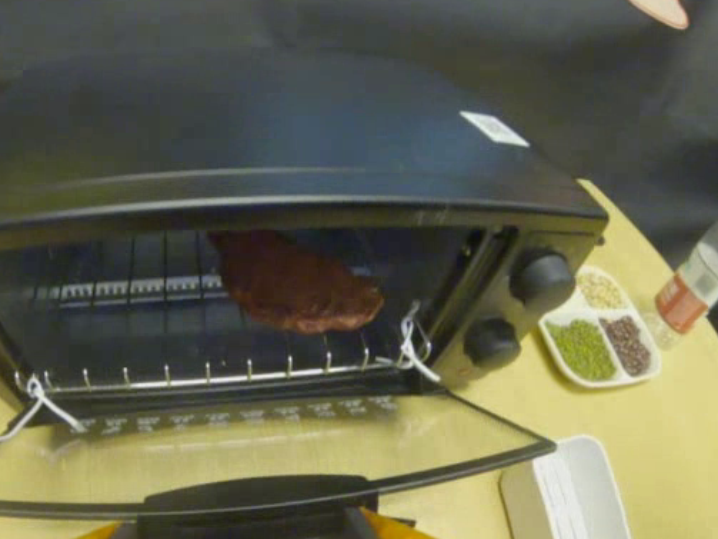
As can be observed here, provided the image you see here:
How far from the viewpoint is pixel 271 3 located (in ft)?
1.35

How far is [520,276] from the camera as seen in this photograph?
202mm

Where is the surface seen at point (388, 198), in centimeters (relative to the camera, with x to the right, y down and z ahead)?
(1.1, -2.7, 15.3)

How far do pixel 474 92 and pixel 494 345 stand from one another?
484 millimetres

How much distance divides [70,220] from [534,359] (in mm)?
358

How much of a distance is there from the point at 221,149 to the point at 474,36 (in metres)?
0.49

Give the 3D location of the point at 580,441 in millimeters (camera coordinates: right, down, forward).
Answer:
(157, 118, 261)

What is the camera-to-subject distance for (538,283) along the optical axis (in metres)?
0.20

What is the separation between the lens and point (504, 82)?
571mm

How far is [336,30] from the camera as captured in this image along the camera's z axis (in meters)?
0.46

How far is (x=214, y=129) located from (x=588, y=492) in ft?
1.09

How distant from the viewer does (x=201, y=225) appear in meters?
0.14

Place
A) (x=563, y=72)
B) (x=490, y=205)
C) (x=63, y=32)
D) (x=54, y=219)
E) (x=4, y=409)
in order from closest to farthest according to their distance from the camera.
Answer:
(x=54, y=219)
(x=490, y=205)
(x=4, y=409)
(x=63, y=32)
(x=563, y=72)

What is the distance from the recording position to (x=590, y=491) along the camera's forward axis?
0.25 metres

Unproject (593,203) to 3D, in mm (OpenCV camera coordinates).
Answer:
(113, -37, 195)

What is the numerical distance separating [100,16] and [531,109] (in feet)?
1.90

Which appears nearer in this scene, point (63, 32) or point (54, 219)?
point (54, 219)

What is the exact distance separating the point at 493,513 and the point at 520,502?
0.02 m

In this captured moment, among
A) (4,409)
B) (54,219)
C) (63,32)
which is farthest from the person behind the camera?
(63,32)

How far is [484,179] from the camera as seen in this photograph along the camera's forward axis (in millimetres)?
181

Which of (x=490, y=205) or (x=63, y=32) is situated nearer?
(x=490, y=205)

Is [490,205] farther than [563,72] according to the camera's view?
No

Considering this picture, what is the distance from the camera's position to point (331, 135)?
0.18 meters
